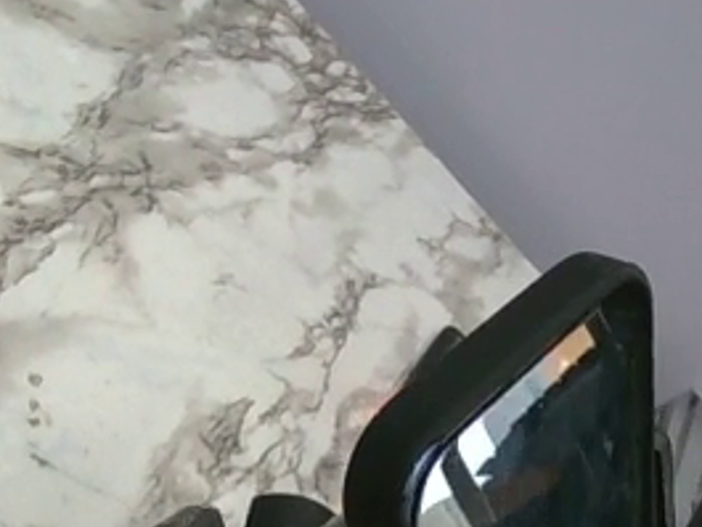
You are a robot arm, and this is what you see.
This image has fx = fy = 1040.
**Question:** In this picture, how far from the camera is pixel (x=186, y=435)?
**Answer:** The camera is 18 inches from pixel (x=186, y=435).

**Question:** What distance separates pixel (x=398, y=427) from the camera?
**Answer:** The depth is 6 inches.

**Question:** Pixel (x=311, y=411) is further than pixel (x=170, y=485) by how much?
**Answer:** It's 3 inches deeper.

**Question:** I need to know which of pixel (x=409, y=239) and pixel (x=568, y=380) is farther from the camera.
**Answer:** That's pixel (x=409, y=239).

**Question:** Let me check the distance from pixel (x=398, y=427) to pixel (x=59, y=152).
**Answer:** They're about 15 inches apart.

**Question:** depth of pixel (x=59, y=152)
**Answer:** That's 20 inches.

